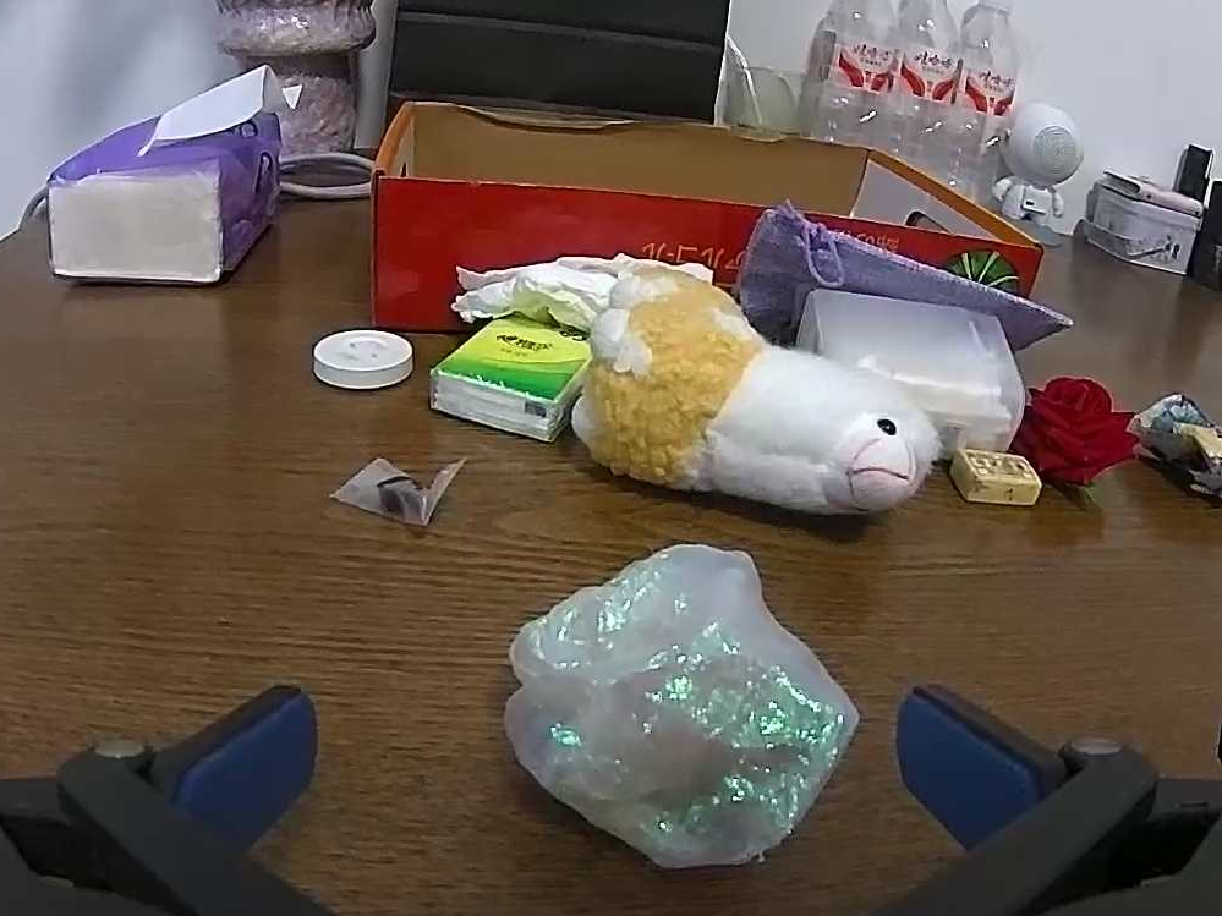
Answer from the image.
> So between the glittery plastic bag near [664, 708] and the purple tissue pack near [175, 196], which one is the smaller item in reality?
glittery plastic bag
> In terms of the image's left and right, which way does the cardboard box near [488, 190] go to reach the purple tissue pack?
left
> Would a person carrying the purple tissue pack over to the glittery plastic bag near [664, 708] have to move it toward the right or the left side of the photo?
right
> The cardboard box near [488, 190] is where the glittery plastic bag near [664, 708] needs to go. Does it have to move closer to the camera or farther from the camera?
farther
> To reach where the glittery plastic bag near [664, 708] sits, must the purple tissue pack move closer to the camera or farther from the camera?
closer
